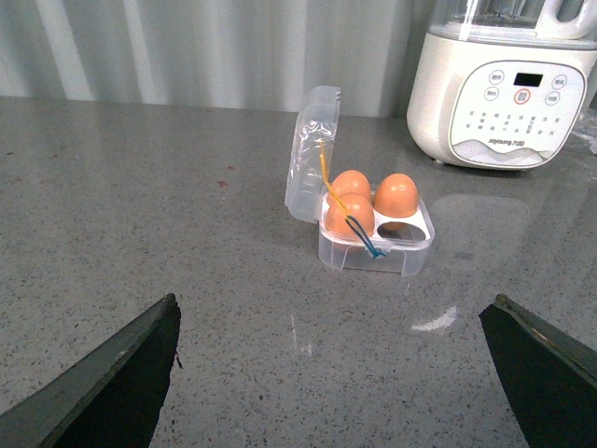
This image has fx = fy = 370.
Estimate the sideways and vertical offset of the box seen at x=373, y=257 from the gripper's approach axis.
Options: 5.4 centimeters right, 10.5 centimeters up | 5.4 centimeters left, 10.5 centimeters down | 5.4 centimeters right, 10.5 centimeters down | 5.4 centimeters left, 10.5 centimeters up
5.4 centimeters right, 10.5 centimeters down

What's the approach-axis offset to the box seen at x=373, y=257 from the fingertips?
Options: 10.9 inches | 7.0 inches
7.0 inches

